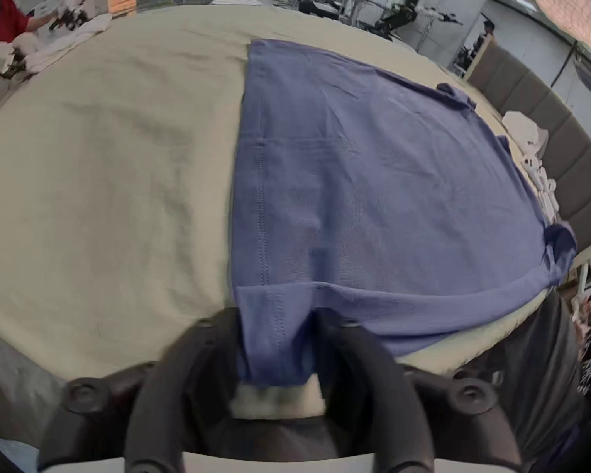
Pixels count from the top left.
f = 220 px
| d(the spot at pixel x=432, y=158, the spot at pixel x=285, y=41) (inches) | 12.7 |
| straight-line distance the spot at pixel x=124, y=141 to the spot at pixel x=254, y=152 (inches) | 4.7 |
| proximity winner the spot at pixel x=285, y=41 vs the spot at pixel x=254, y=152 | spot at pixel x=254, y=152 |
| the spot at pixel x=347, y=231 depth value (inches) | 6.5 |
